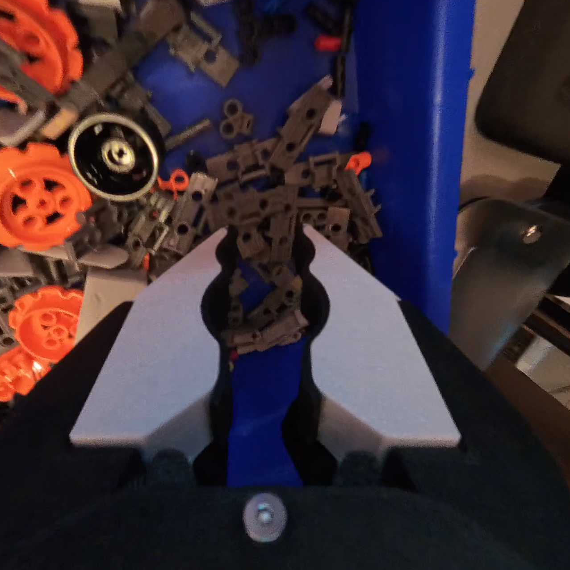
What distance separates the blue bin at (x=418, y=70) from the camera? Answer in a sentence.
In this image, the depth of the blue bin at (x=418, y=70) is roughly 12.8 cm.
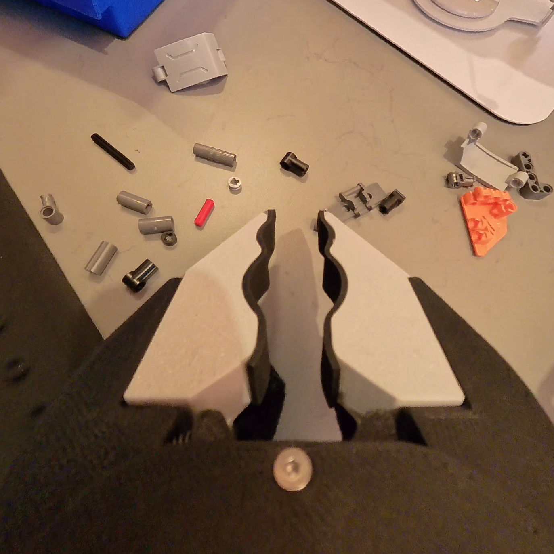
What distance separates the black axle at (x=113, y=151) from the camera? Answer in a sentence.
In this image, the depth of the black axle at (x=113, y=151) is roughly 18.3 cm.
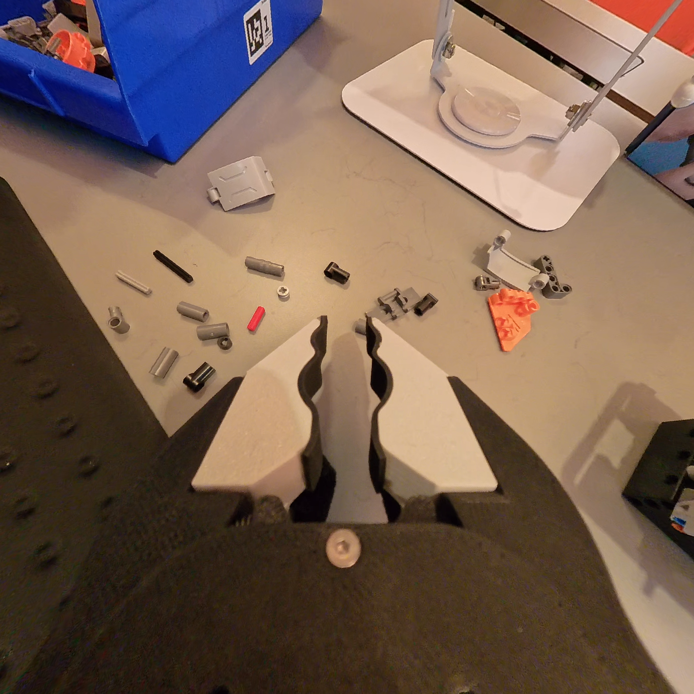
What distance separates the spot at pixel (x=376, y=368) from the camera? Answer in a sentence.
In this image, the depth of the spot at pixel (x=376, y=368) is roughly 10.5 cm.
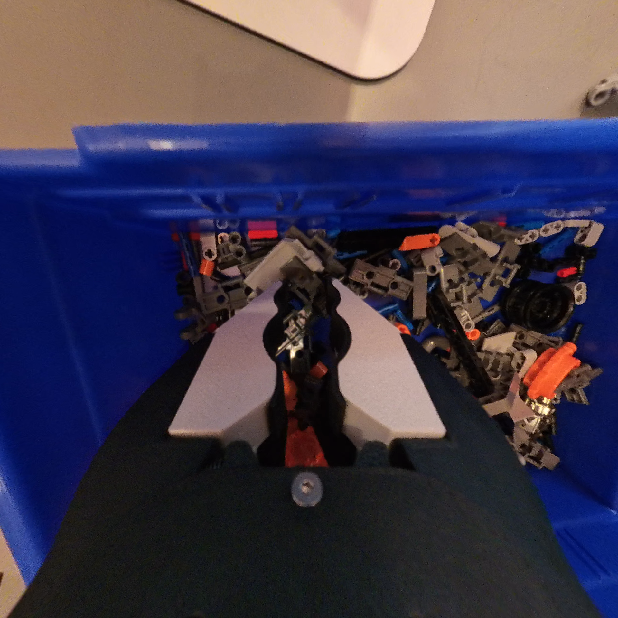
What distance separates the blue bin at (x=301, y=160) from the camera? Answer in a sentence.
In this image, the depth of the blue bin at (x=301, y=160) is roughly 5.6 cm.
